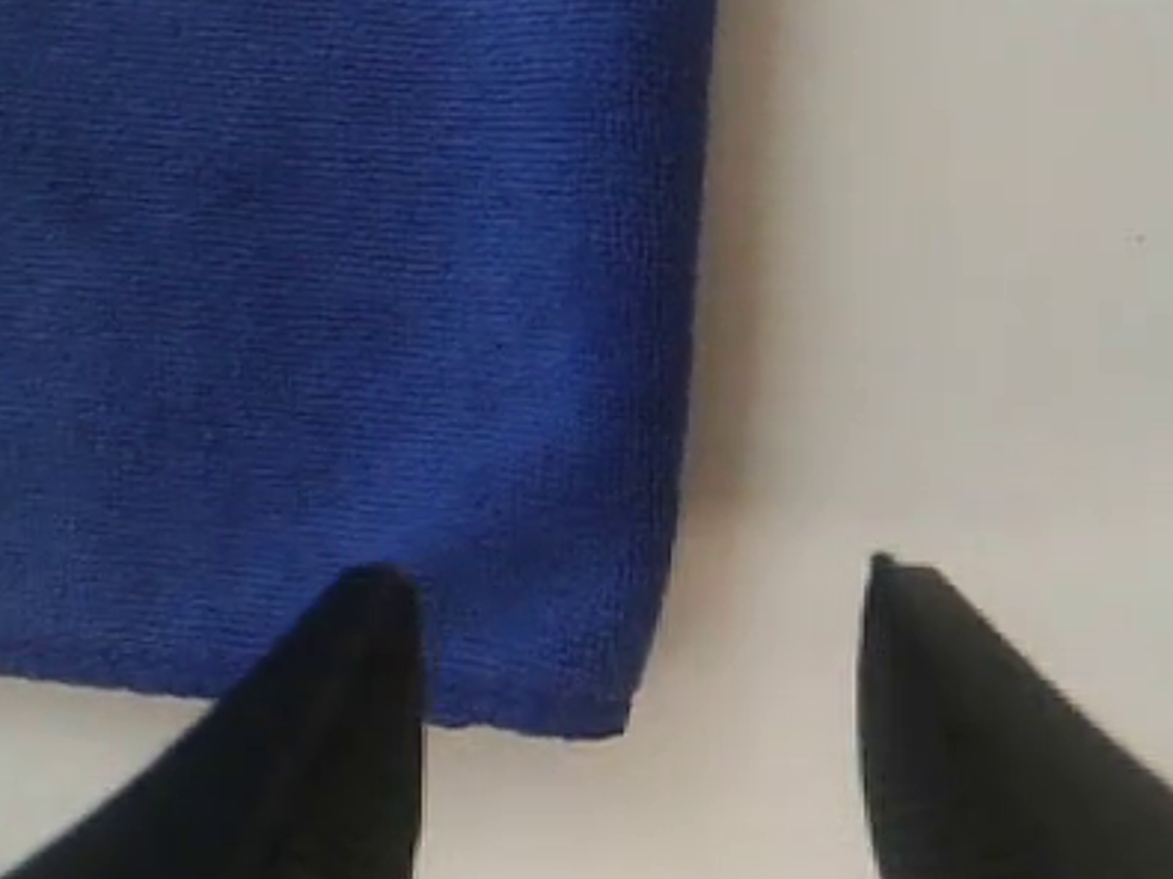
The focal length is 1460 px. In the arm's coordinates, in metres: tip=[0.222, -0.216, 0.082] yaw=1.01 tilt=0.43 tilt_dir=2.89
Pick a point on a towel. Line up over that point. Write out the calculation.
Towel: pixel (182, 111)
Going straight down, the gripper lands at: (701, 560)
Offset right in the picture ≈ -0.065 m
Offset up in the picture ≈ 0.056 m
Picture right, in the arm's axes = (cos(yaw), sin(yaw)) = (cos(1.01), sin(1.01)) = (0.532, 0.847)
Picture up, in the arm's axes = (-sin(yaw), cos(yaw)) = (-0.847, 0.532)
Move = offset right * picture right + offset up * picture up = -0.065 * (0.532, 0.847) + 0.056 * (-0.847, 0.532) = (-0.082, -0.025) m
Target = tip + move = (0.222, -0.216) + (-0.082, -0.025) = (0.140, -0.241) m
Length of the move = sqrt((-0.082)^2 + (-0.025)^2) = 0.086 m
Lined up before moving (within 0.02 m)? 0.086 >= 0.02, so no
